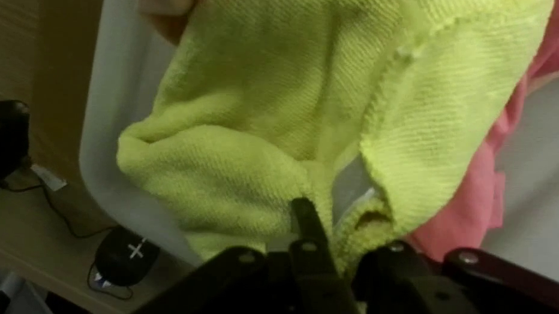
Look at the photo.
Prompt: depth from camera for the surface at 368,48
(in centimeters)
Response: around 14.3 cm

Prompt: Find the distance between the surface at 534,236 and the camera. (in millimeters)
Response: around 288 mm

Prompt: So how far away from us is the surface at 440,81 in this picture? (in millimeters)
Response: around 131 mm

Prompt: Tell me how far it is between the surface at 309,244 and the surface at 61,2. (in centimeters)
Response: around 25.5 cm

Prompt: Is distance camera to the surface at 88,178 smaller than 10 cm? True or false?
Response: false

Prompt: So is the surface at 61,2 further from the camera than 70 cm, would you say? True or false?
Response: false

